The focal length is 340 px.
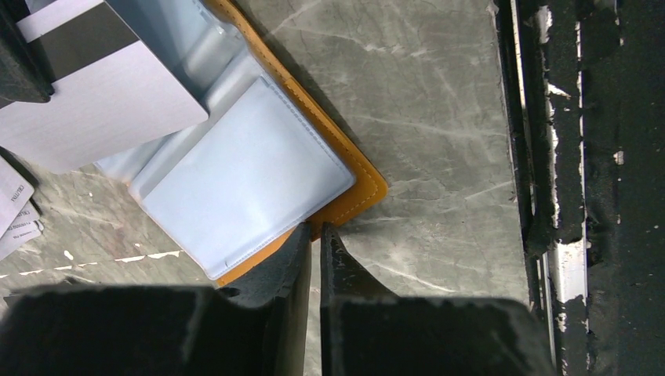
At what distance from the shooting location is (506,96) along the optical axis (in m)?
0.11

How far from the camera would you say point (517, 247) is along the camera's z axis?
0.441ft

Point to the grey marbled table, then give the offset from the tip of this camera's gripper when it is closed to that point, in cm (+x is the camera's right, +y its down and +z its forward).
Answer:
(439, 117), offset (4.4, -4.3, -2.9)

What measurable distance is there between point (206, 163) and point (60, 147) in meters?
0.06

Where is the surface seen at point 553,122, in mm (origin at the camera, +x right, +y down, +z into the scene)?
(73, -22, 111)

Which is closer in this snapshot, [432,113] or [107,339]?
[107,339]

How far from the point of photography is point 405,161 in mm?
130

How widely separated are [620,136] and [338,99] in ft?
0.31

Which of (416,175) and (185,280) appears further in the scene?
(185,280)

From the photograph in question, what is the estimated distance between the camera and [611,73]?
0.330 ft

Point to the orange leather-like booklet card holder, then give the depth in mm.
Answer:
[353, 197], 139 mm

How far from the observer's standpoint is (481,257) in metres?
0.14

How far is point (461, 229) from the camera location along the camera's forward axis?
13.7cm

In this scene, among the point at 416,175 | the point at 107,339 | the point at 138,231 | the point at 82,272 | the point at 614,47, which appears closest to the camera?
the point at 107,339

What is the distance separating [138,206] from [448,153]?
0.16 metres

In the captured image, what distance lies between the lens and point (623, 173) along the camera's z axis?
0.11 m

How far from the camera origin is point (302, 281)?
98 millimetres

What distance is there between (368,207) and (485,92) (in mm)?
61

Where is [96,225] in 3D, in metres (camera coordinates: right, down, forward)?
(-0.136, 0.021, 0.193)
